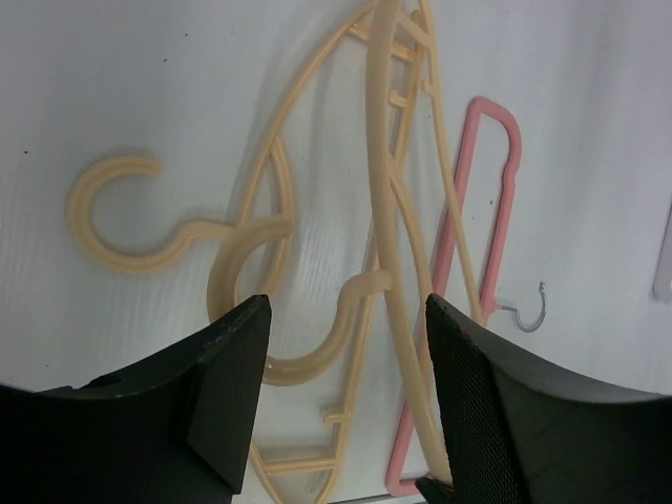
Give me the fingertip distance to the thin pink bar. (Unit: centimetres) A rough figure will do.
27
